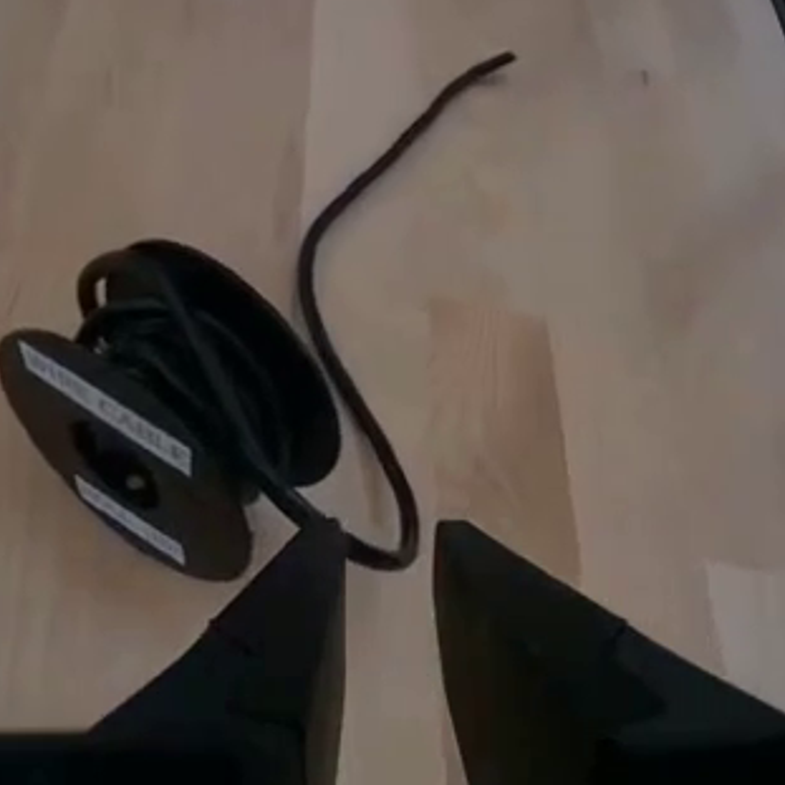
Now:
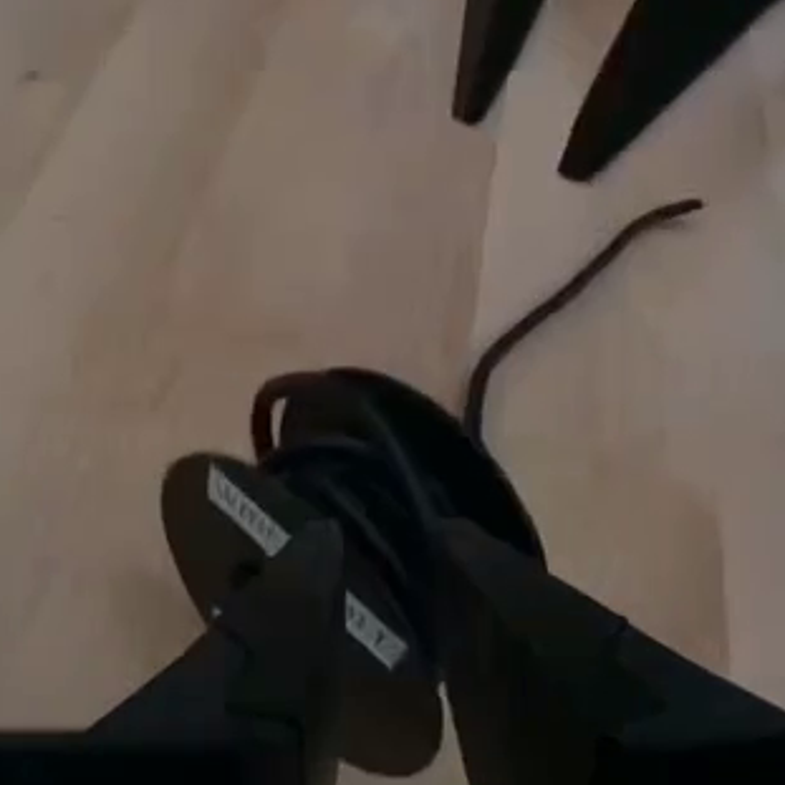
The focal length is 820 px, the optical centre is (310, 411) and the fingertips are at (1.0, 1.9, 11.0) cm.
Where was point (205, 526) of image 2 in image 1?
[34, 392]
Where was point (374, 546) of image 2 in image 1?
[168, 382]
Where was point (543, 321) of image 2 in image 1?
[371, 184]
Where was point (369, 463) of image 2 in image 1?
[167, 320]
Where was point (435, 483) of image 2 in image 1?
[230, 334]
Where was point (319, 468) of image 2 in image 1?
[125, 330]
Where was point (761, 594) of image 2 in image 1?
[594, 405]
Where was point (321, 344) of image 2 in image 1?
[158, 223]
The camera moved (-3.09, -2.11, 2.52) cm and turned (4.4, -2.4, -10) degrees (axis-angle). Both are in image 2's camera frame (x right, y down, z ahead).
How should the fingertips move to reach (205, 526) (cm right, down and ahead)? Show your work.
Same point in image 1: (34, 392)
Lens distortion: small
Without the rotation = (34, 392) rotated by (-4.4, 2.4, 10) degrees = (74, 410)
Shift in x = 74 - 205 = -131 px
Pixels from centre = 74 - 310 = -236 px
Depth = (focal length × move right - pixels from centre × move ahead) / shift = (820 × (-3.09) - (-236) × 2.52) / (-131) = (-2533.8 - (-594.72)) / (-131) = -1939.08 / (-131) = 14.8 cm
Right of the camera = (x - centre x) × depth / focal length = (205 - 310) × 14.8 / 820 = -1.9 cm
Down from the camera = (y - centre y) × depth / focal length = (526 - 411) × 14.8 / 820 = 2.1 cm
From the fingertips = (right, down, depth) - fingertips = (-1.9, 2.1, 14.8) - (1.0, 1.9, 11.0) = (-2.9, 0.2, 3.8) cm
Between the fingers? no
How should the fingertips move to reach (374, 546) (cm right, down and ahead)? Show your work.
Same point in image 1: (168, 382)
Lens distortion: small
Without the rotation = (168, 382) rotated by (-4.4, 2.4, 10) degrees = (205, 424)
Shift in x = 205 - 374 = -169 px
Pixels from centre = 205 - 310 = -105 px
Depth = (focal length × move right - pixels from centre × move ahead) / shift = (820 × (-3.09) - (-105) × 2.52) / (-169) = (-2533.8 - (-264.6)) / (-169) = -2269.2 / (-169) = 13.4 cm
Right of the camera = (x - centre x) × depth / focal length = (374 - 310) × 13.4 / 820 = 1.0 cm
Down from the camera = (y - centre y) × depth / focal length = (546 - 411) × 13.4 / 820 = 2.2 cm
From the fingertips = (right, down, depth) - fingertips = (1.0, 2.2, 13.4) - (1.0, 1.9, 11.0) = (0.0, 0.3, 2.4) cm
Between the fingers? no
